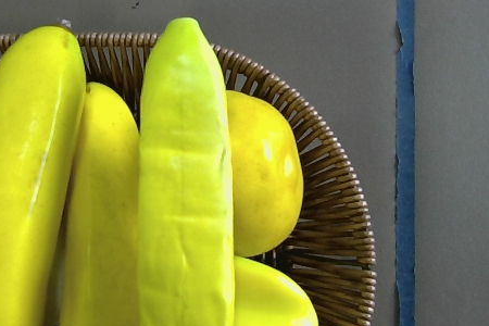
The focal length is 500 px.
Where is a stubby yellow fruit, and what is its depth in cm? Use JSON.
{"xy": [267, 170], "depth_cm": 21.7}
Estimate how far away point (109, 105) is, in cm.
22.8
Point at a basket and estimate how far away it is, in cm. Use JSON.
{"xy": [327, 254], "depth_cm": 25.9}
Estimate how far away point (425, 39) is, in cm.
28.9
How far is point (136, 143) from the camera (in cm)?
22.1
